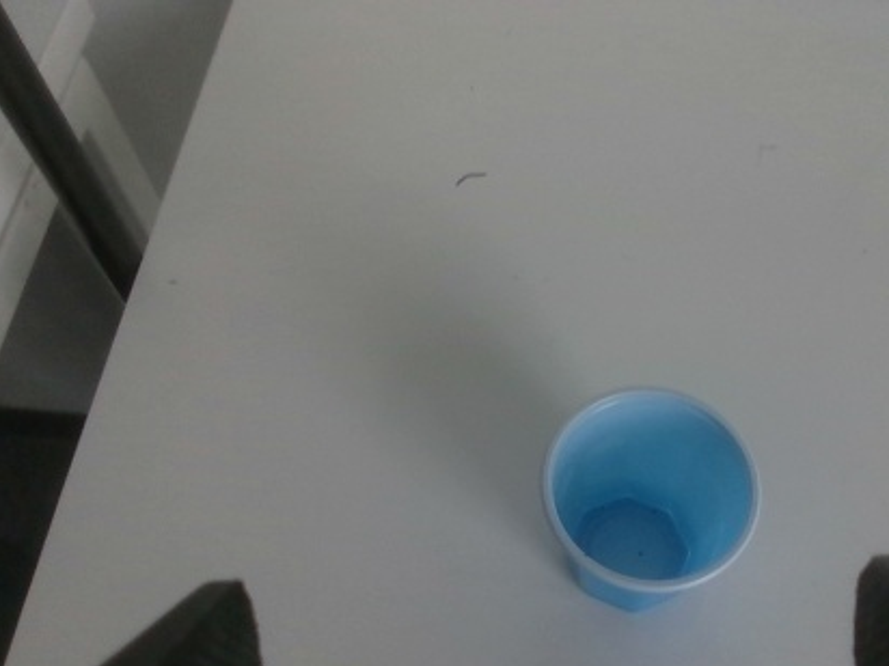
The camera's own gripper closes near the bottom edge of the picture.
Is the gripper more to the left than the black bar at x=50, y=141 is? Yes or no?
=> No
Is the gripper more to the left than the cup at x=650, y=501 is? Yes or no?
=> Yes
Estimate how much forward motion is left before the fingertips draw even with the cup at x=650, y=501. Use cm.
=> 25.5
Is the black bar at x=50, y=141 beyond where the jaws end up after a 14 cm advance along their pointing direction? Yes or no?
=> Yes
